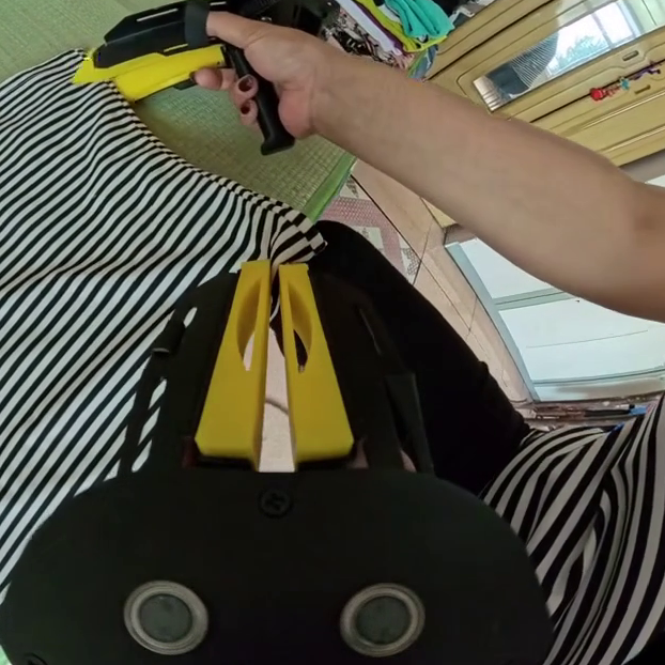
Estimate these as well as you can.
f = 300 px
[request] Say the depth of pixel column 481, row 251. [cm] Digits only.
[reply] 204.5
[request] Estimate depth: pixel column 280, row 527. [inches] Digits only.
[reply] 2.0
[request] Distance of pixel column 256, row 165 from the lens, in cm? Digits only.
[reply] 35.1
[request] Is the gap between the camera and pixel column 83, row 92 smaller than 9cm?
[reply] no
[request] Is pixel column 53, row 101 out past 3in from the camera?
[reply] yes
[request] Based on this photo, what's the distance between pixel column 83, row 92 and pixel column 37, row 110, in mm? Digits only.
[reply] 60
